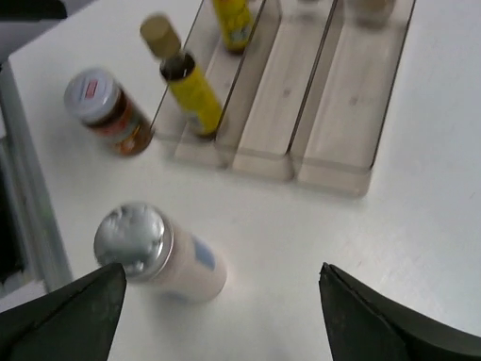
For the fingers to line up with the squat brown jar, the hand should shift 14.4 cm left.
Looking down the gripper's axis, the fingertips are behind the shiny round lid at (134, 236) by 8.2 cm.
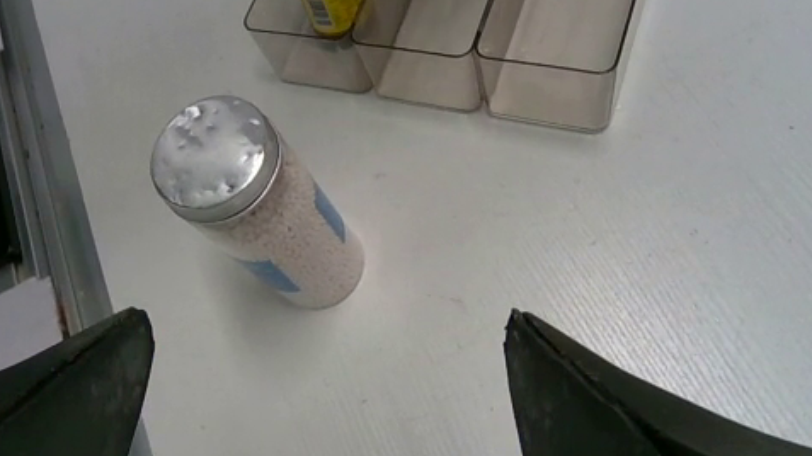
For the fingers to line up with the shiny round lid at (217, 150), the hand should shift 5.5 cm left.
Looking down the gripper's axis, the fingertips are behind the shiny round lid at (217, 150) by 13.4 cm.
